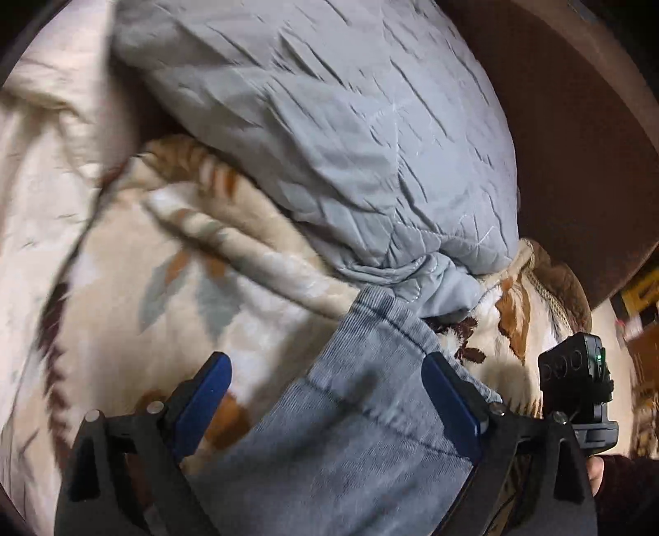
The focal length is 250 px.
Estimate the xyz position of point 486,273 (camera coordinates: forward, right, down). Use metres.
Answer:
(0.206, 0.153, -0.008)

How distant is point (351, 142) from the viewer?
13.9 centimetres

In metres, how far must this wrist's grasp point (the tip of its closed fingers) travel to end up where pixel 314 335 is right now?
0.04

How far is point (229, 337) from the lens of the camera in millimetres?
156

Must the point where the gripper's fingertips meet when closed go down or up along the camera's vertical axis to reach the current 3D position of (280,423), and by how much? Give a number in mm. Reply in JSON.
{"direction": "down", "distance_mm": 42}

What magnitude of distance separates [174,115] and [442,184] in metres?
0.22

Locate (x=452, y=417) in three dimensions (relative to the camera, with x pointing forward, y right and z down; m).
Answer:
(0.073, 0.046, 0.049)

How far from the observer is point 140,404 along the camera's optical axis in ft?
0.39

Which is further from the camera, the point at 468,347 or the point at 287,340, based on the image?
the point at 468,347

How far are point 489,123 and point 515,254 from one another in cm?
14.4

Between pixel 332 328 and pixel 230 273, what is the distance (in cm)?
8.0

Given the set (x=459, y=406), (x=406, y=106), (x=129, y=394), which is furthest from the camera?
(x=406, y=106)

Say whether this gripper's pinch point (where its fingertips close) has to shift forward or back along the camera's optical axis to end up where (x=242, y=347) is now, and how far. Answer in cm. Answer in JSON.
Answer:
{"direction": "forward", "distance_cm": 2.5}

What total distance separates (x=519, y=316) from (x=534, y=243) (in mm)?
125

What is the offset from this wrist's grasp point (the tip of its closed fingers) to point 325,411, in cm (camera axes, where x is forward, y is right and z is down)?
(-0.9, 0.0, 3.4)

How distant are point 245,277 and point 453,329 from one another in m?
0.16

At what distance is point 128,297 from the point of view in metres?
0.15

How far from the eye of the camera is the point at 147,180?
0.18 m

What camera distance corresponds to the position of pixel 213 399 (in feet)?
0.28

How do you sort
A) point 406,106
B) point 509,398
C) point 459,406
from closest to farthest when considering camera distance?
1. point 459,406
2. point 406,106
3. point 509,398

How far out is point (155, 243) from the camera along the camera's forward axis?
0.17 meters

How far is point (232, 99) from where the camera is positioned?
0.390 ft

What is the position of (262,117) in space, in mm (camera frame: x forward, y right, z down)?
(125, -38, -99)

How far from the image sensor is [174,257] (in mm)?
170

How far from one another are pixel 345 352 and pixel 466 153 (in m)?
0.19

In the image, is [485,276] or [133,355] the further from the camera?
[485,276]
